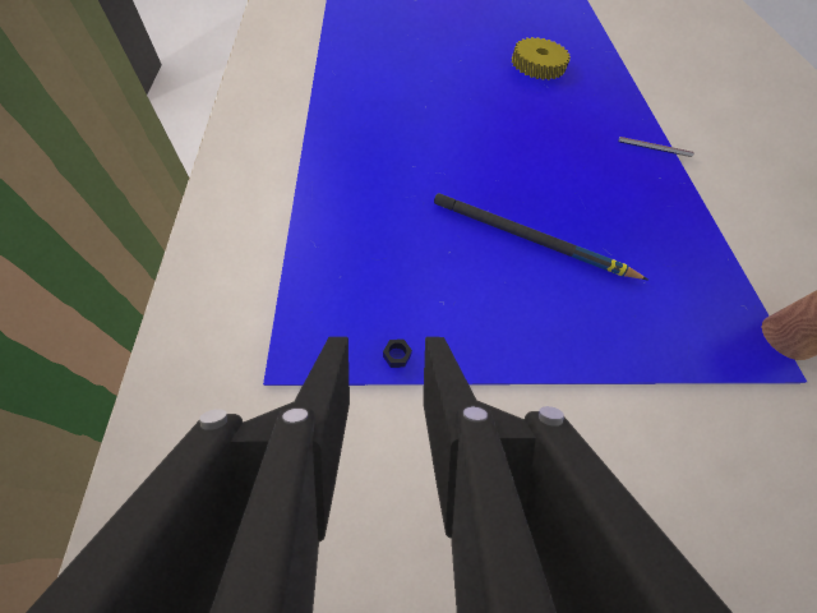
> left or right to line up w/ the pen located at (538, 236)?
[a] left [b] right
[b]
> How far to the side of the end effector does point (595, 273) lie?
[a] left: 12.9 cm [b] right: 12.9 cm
[b]
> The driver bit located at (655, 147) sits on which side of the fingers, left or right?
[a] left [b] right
[b]
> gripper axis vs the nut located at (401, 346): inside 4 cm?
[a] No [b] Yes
[b]
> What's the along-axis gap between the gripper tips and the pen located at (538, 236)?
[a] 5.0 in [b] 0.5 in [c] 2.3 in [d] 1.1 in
[a]
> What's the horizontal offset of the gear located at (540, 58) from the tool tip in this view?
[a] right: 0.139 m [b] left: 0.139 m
[a]
